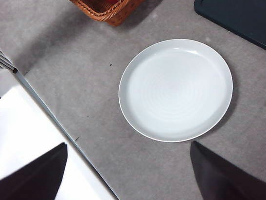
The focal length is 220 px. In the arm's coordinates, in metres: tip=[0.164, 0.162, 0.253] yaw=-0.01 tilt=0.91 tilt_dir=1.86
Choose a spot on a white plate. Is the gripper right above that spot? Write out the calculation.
White plate: at (130, 121)
Spot straight below the gripper: (184, 187)
Gap right in the picture ≈ -0.075 m
Gap up in the picture ≈ 0.099 m
Picture right, in the arm's axes = (cos(yaw), sin(yaw)) = (cos(-0.01), sin(-0.01)) = (1.000, -0.010)
Picture up, in the arm's axes = (-sin(yaw), cos(yaw)) = (0.010, 1.000)
Move = gap right * picture right + gap up * picture up = -0.075 * (1.000, -0.010) + 0.099 * (0.010, 1.000) = (-0.074, 0.100) m
Goal = tip + move = (0.164, 0.162) + (-0.074, 0.100) = (0.090, 0.262) m
Length of the move = sqrt((-0.074)^2 + 0.100^2) = 0.124 m
Lined up (within 0.02 m)? 0.124 >= 0.02, so no
